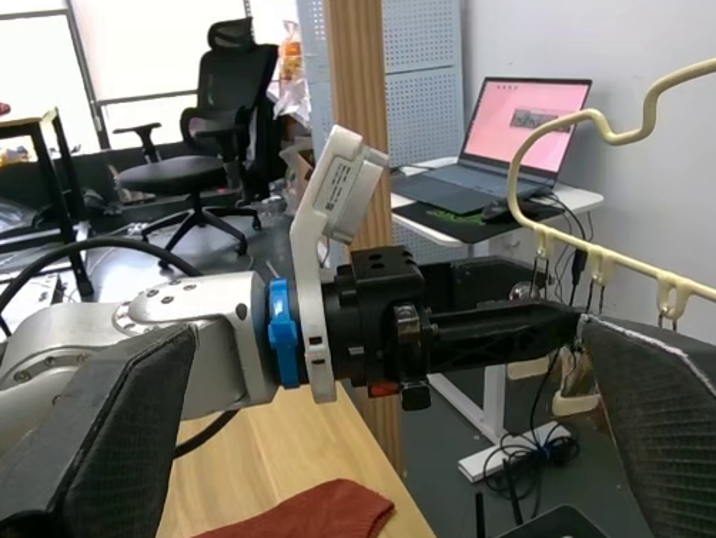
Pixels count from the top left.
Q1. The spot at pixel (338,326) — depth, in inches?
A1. 9.3 inches

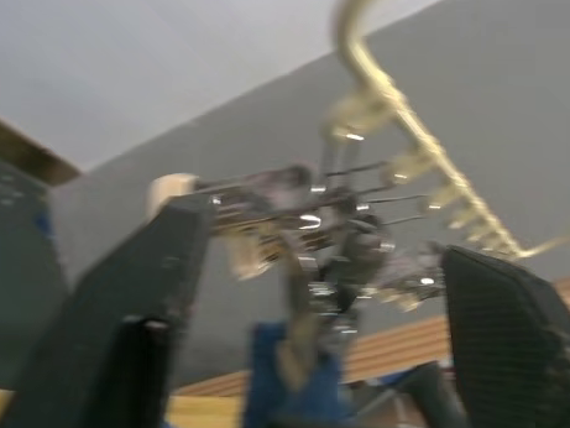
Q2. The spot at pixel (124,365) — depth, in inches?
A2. 2.4 inches

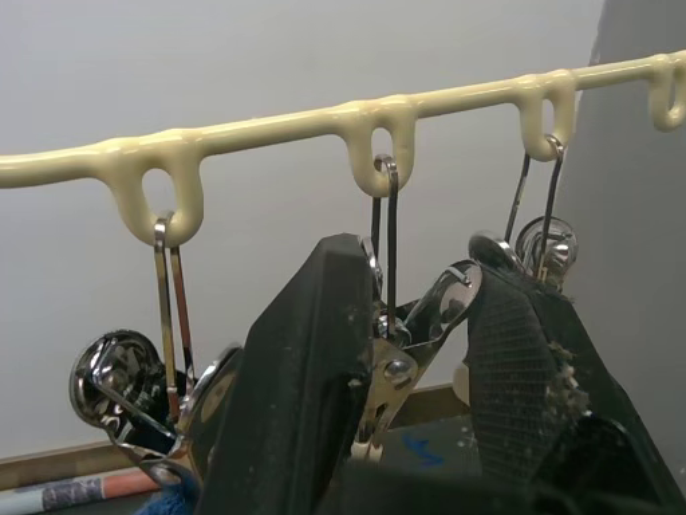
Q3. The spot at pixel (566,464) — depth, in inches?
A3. 2.5 inches

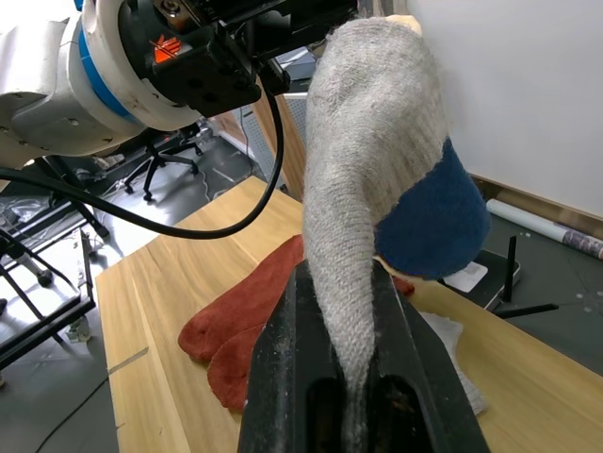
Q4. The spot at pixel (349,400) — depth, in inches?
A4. 2.3 inches

